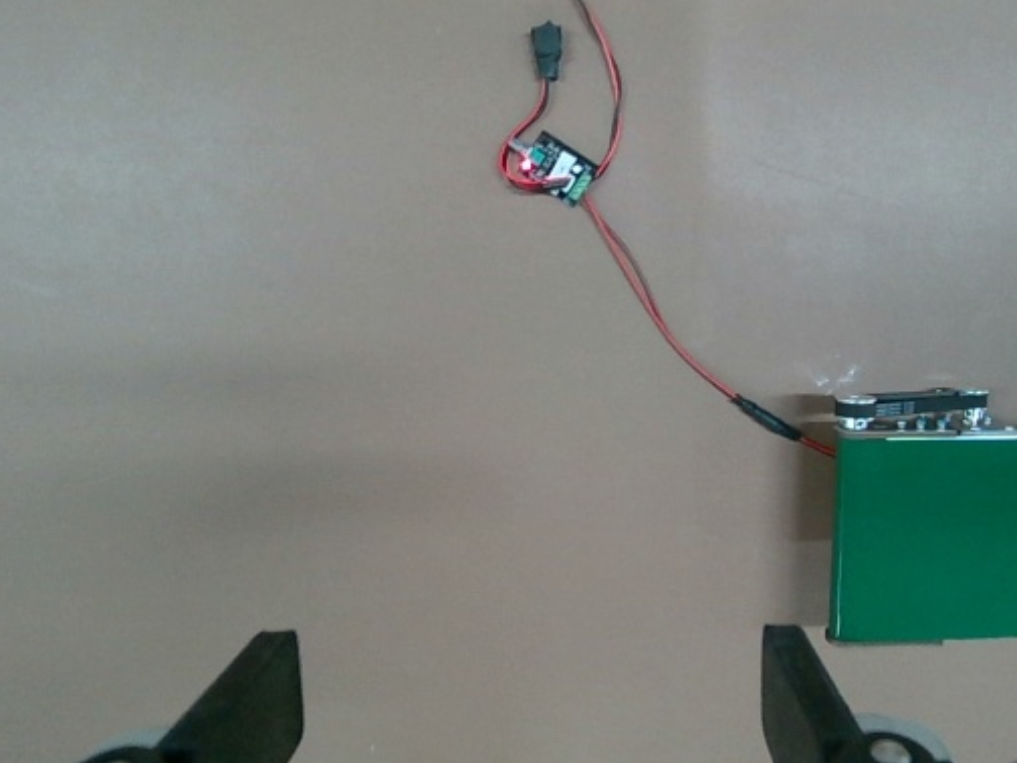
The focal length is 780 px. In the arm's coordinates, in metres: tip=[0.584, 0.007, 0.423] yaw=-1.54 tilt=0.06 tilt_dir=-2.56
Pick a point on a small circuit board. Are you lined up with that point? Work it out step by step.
Small circuit board: pixel (553, 164)
Going straight down, the gripper lands at: (555, 354)
Offset right in the picture ≈ 0.002 m
Offset up in the picture ≈ 0.140 m
Picture right, in the arm's axes = (cos(yaw), sin(yaw)) = (cos(-1.54), sin(-1.54)) = (0.031, -1.000)
Picture up, in the arm's axes = (-sin(yaw), cos(yaw)) = (1.000, 0.031)
Move = offset right × picture right + offset up × picture up = 0.002 × (0.031, -1.000) + 0.140 × (1.000, 0.031) = (0.140, 0.002) m
New position = tip + move = (0.584, 0.007) + (0.140, 0.002) = (0.724, 0.009) m
Distance to move = √(0.140² + 0.002²) = 0.140 m
Lined up (within 0.02 m)? 0.140 ≥ 0.02, so no
